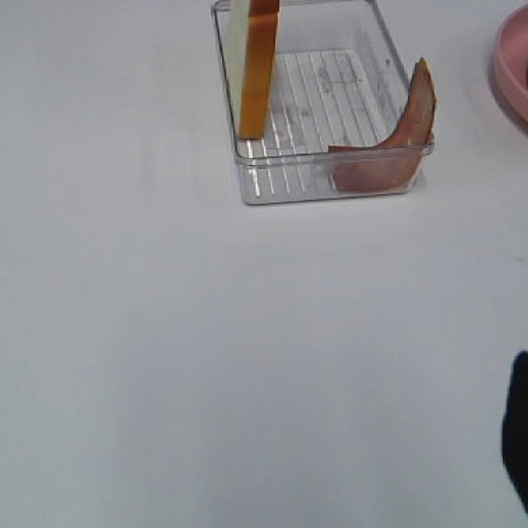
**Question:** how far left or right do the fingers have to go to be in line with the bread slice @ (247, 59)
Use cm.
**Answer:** right 1.9

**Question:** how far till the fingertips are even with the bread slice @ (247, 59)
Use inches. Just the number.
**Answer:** 15.0

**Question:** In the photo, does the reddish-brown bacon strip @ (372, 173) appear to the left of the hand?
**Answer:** No.

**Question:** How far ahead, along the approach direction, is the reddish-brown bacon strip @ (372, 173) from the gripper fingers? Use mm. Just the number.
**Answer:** 353

